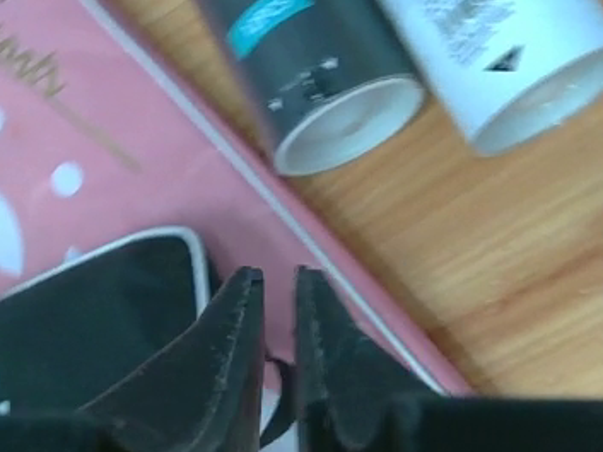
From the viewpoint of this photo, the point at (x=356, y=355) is 9.6 cm away.
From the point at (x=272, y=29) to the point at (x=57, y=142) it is 13.8 cm.
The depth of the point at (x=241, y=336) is 10.9 cm.
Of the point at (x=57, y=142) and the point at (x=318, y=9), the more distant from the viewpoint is the point at (x=57, y=142).
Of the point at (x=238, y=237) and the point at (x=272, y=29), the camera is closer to the point at (x=272, y=29).
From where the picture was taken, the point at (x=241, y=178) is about 32.6 cm away.
